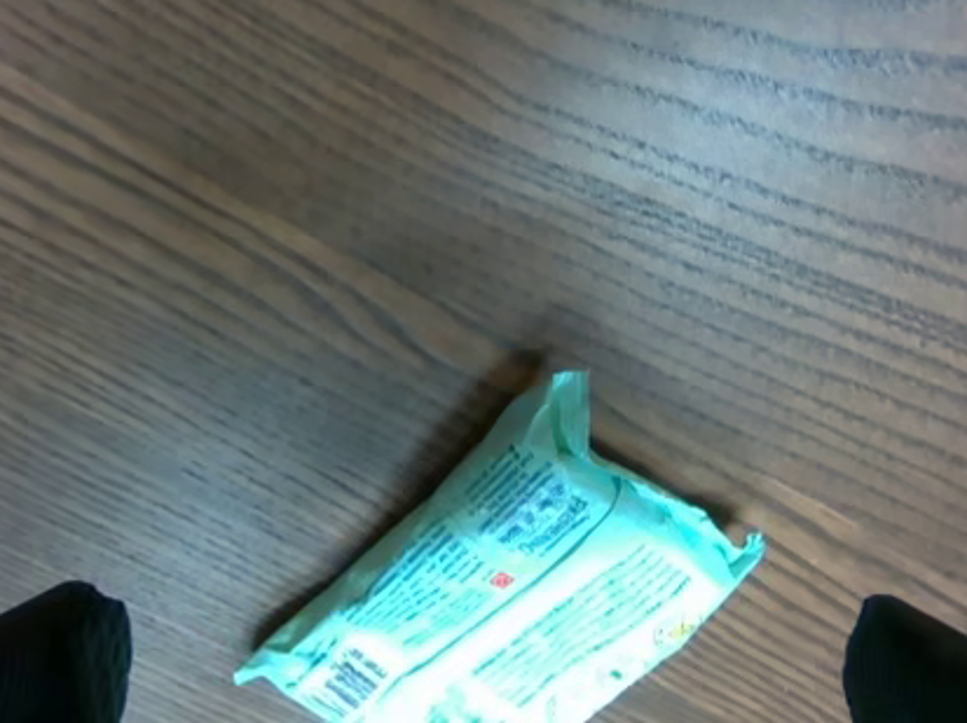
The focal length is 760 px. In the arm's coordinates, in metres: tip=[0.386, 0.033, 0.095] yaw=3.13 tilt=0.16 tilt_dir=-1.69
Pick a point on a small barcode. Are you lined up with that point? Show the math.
Small barcode: pixel (354, 682)
Where the gripper would land: (470, 374)
Offset right in the picture ≈ -0.030 m
Offset up in the picture ≈ -0.079 m
Picture right, in the arm's axes = (cos(yaw), sin(yaw)) = (cos(3.13), sin(3.13)) = (-1.000, 0.012)
Picture up, in the arm's axes = (-sin(yaw), cos(yaw)) = (-0.012, -1.000)
Move = offset right × picture right + offset up × picture up = -0.030 × (-1.000, 0.012) + (-0.079) × (-0.012, -1.000) = (0.031, 0.079) m
New position = tip + move = (0.386, 0.033) + (0.031, 0.079) = (0.417, 0.112) m
Length of the move = √(0.031² + 0.079²) = 0.085 m
Lined up (within 0.02 m)? 0.085 ≥ 0.02, so no
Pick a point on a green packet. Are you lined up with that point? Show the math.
Green packet: pixel (549, 579)
Where the gripper would land: (470, 374)
Offset right in the picture ≈ 0.018 m
Offset up in the picture ≈ -0.042 m
Picture right, in the arm's axes = (cos(yaw), sin(yaw)) = (cos(3.13), sin(3.13)) = (-1.000, 0.012)
Picture up, in the arm's axes = (-sin(yaw), cos(yaw)) = (-0.012, -1.000)
Move = offset right × picture right + offset up × picture up = 0.018 × (-1.000, 0.012) + (-0.042) × (-0.012, -1.000) = (-0.017, 0.042) m
New position = tip + move = (0.386, 0.033) + (-0.017, 0.042) = (0.369, 0.075) m
Length of the move = √((-0.017)² + 0.042²) = 0.045 m
Lined up (within 0.02 m)? 0.045 ≥ 0.02, so no
